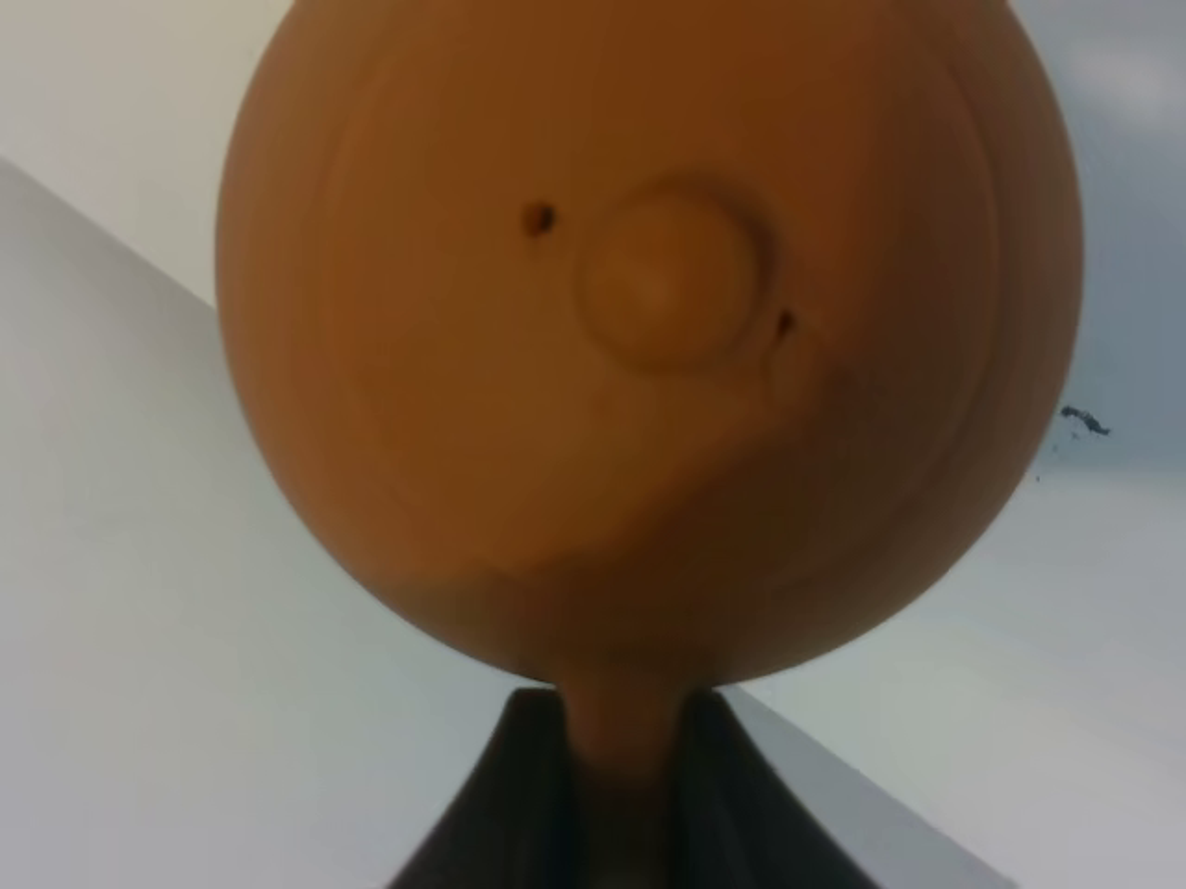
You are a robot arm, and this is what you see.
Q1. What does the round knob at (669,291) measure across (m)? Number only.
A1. 0.014

